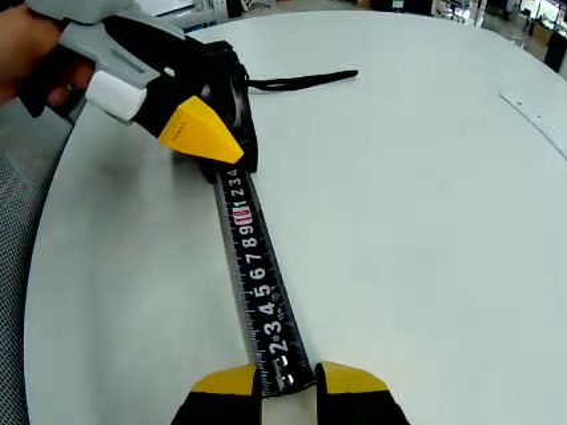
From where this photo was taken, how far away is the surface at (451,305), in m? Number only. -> 0.130
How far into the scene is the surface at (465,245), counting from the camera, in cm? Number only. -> 15.3
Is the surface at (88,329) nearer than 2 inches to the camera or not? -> No.
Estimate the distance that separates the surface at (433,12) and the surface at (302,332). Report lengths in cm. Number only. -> 539.6
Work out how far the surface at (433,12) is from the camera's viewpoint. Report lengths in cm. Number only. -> 338.2
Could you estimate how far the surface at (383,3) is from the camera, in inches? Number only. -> 124.1
